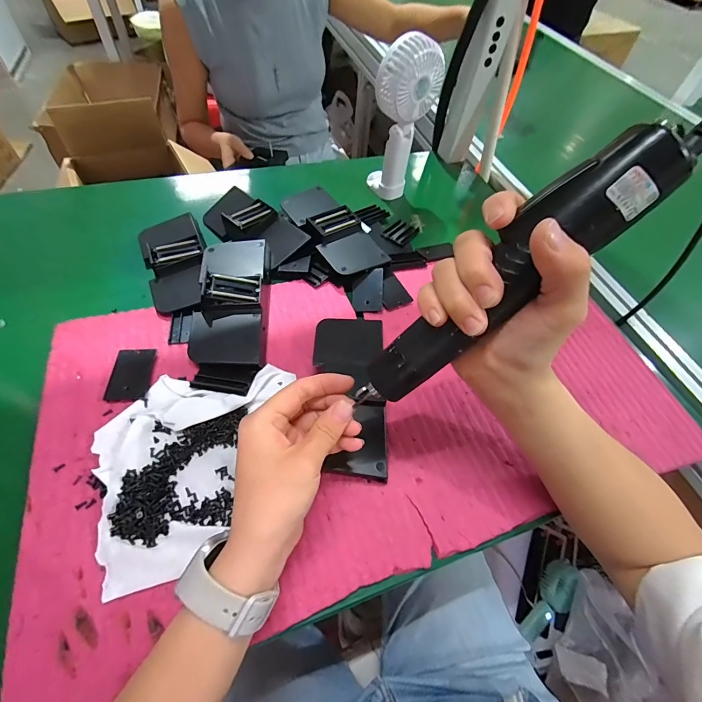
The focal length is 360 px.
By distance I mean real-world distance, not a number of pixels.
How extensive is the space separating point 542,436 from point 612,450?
6.0cm

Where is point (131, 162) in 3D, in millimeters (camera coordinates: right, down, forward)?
(-634, -544, 1031)

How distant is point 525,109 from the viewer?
135.6 centimetres

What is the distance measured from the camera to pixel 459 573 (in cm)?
45.7

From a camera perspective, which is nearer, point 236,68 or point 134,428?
point 134,428

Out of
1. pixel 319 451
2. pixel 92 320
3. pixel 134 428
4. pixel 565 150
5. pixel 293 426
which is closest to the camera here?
pixel 319 451

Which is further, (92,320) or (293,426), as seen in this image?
(92,320)

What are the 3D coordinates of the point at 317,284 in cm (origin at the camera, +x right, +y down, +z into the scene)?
(-4.0, -8.1, 43.5)

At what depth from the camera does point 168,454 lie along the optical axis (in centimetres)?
30.8

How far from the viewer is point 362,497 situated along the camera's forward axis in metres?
0.306

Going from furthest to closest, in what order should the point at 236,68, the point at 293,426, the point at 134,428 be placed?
1. the point at 236,68
2. the point at 134,428
3. the point at 293,426

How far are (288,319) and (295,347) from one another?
0.041m

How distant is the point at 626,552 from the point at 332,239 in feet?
1.346

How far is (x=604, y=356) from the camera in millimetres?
414

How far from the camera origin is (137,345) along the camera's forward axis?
368 mm

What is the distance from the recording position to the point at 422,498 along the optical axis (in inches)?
12.17

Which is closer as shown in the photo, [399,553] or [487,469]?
[399,553]

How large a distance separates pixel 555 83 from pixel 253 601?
1614mm

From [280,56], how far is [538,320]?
2.736 ft

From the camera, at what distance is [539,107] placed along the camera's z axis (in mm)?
1308

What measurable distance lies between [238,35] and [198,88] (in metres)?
0.132

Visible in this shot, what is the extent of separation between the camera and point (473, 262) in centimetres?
19.4

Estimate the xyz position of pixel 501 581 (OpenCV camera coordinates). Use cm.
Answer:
(36.3, 55.7, 86.4)
